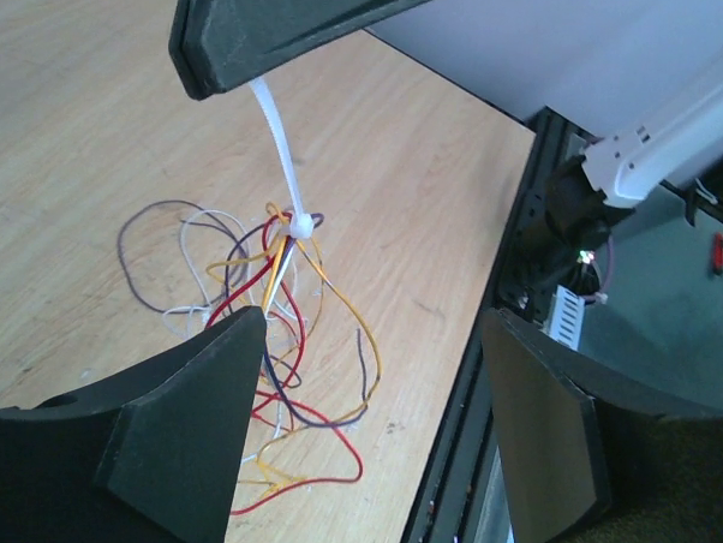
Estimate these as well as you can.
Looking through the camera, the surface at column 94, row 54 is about 22 inches away.
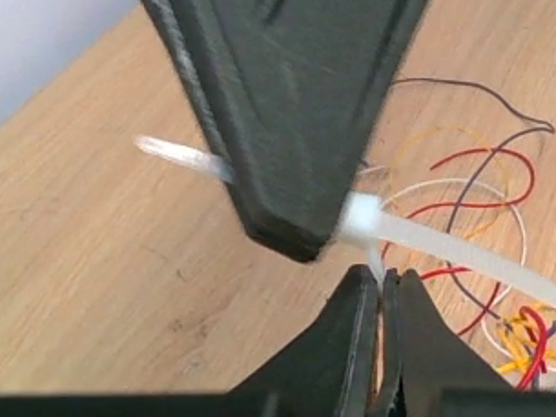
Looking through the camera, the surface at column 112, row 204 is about 22 inches away.
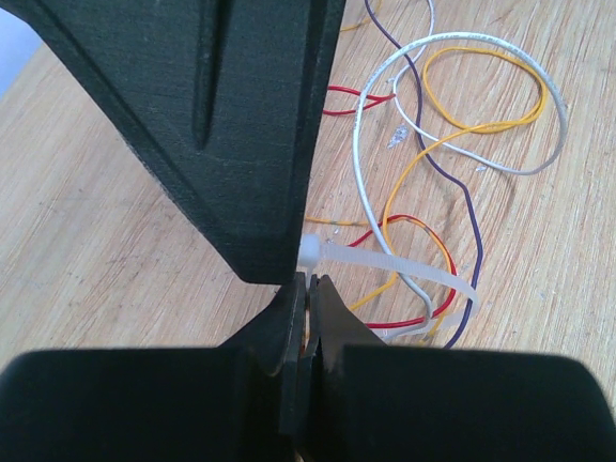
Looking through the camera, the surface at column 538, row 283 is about 7 inches away.
